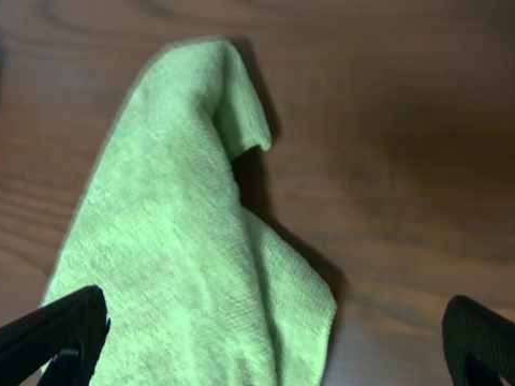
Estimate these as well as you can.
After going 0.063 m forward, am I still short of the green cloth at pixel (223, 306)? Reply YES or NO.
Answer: YES
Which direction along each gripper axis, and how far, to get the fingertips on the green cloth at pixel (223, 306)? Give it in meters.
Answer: 0.03 m to the left / 0.08 m down / 0.09 m forward
